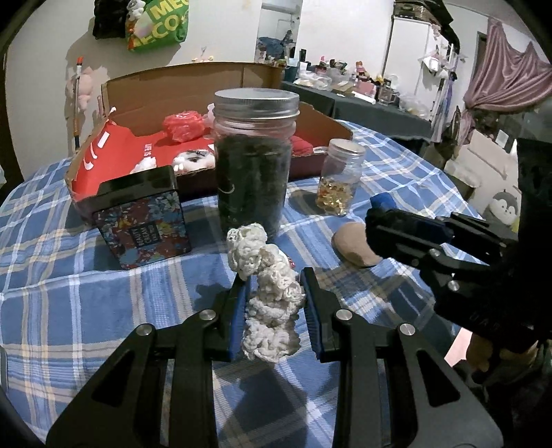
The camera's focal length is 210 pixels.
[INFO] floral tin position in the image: x=145, y=221
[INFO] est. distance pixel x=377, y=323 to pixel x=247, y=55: 144.1 cm
